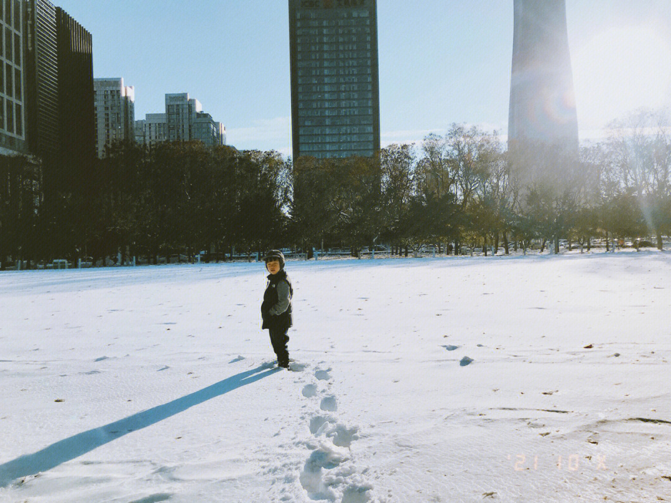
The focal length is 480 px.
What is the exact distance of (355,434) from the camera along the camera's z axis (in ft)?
10.9

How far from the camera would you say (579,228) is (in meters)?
44.4

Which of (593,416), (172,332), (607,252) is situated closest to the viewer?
(593,416)

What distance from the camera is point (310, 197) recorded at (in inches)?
1614

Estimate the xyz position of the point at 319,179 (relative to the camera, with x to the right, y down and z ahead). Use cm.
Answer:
(-140, -627, 4187)

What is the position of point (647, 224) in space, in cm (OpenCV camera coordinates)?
(2691, -231, 4164)

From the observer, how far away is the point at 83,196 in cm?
3855

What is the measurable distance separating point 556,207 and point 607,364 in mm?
40224

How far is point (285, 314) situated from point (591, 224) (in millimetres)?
45114

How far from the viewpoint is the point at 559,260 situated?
2634 cm

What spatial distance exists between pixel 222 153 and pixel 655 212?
37.2m

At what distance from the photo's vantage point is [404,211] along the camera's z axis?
43628mm

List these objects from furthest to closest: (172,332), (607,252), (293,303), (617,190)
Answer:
(617,190) → (607,252) → (293,303) → (172,332)

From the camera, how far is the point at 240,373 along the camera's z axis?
5.05m

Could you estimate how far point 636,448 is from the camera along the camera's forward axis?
9.70ft

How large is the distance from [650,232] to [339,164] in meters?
28.9

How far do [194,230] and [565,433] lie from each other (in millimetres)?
38486

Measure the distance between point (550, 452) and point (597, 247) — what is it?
57.7 metres

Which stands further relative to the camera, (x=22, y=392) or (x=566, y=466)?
(x=22, y=392)

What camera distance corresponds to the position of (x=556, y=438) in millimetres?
3140

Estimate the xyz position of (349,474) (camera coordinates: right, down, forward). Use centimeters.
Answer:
(8, 128, 278)

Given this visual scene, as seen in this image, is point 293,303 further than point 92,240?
No

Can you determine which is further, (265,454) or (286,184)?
(286,184)
